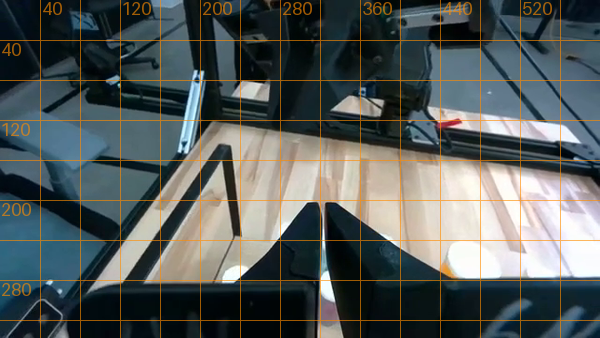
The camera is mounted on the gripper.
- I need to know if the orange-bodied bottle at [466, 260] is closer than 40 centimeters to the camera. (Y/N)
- Y
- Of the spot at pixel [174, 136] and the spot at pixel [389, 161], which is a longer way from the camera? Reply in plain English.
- The spot at pixel [174, 136] is further away.
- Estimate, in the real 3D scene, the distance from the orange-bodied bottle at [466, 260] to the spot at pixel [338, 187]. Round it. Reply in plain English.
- Looks like 24 centimeters.
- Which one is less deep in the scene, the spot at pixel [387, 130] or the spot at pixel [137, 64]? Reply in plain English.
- The spot at pixel [387, 130] is closest.
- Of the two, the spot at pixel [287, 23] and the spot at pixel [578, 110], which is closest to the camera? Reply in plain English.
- It's the spot at pixel [287, 23].
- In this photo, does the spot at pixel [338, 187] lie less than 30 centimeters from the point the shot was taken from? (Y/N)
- N
